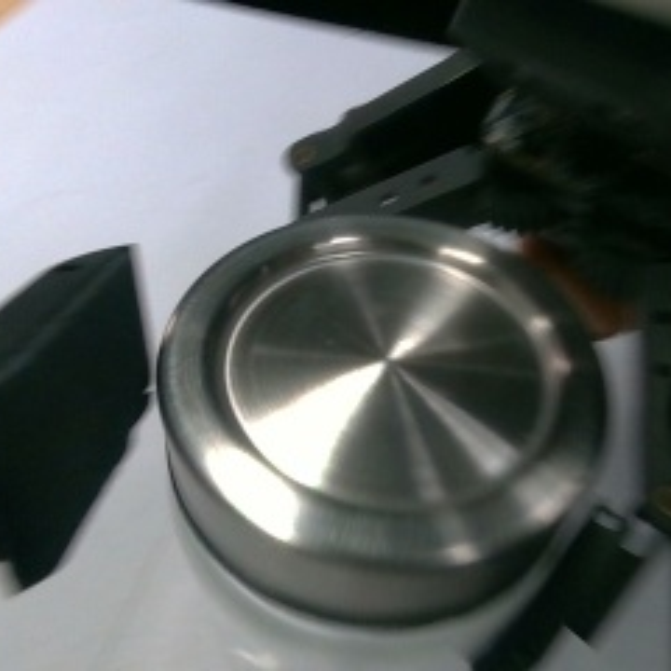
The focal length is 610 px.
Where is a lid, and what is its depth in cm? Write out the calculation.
Pixel: (381, 406)
Edges: (166, 420), (602, 420)
Size in the image = 602 - 166 = 436 px
True size ≈ 7.0 cm
Distance from the camera = focal length × true size / size in the image = 610 × 7.0 / 436 = 9.8 cm
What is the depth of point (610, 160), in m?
0.124
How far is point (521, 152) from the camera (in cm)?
13.1
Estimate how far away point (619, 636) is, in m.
0.231
